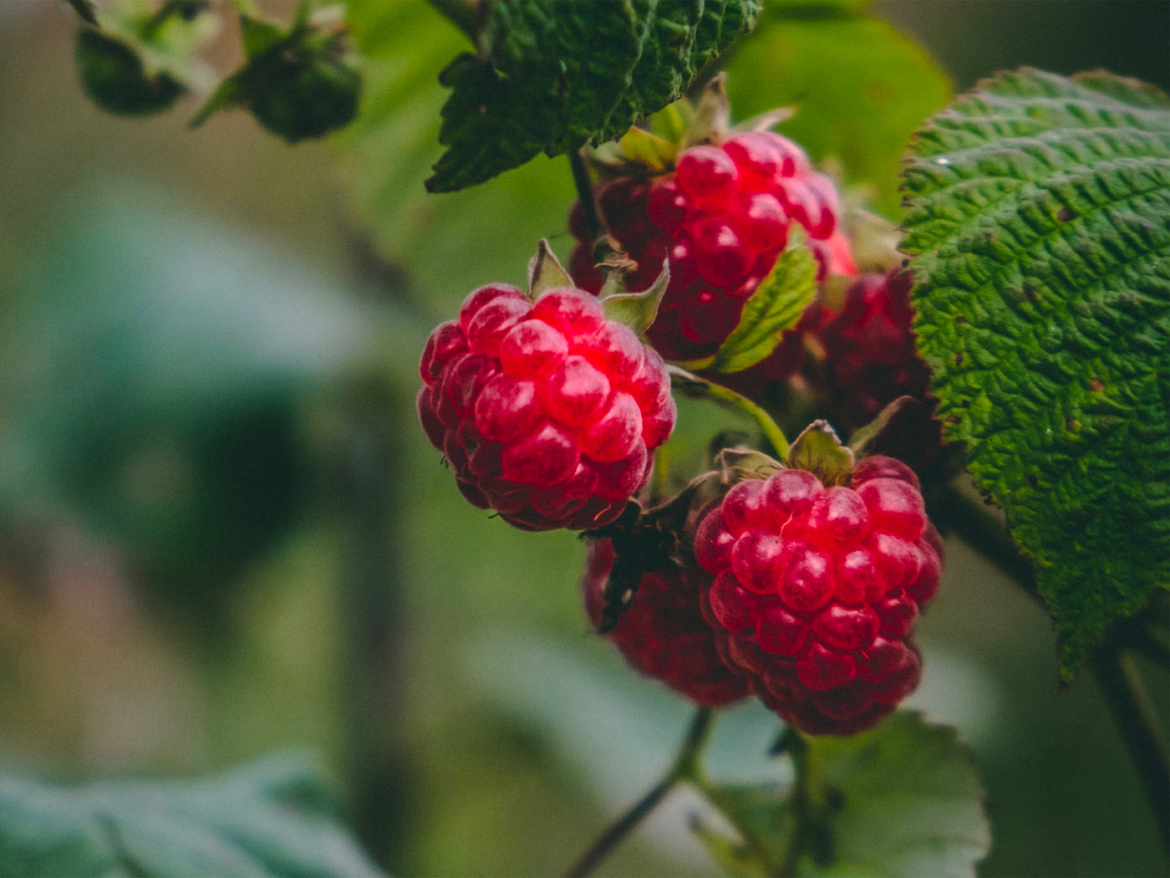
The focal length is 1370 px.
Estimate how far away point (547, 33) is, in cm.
9.2
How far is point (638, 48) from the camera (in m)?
0.093
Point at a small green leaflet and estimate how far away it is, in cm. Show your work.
Pixel: (769, 312)
Endpoints: (722, 371), (812, 254)
Span in the image = √((812 - 722)² + (371 - 254)²) = 148 px
Actual span ≈ 1.1 cm
Distance from the camera = focal length · actual span / span in the image = 1370 · 1.1 / 148 = 10.2 cm
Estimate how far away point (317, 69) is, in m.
0.122
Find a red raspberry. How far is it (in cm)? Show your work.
Pixel: (821, 590)
Endpoints: (811, 472), (826, 732)
Span in the image = √((826 - 811)² + (732 - 472)²) = 260 px
Actual span ≈ 1.8 cm
Distance from the camera = focal length · actual span / span in the image = 1370 · 1.8 / 260 = 9.5 cm
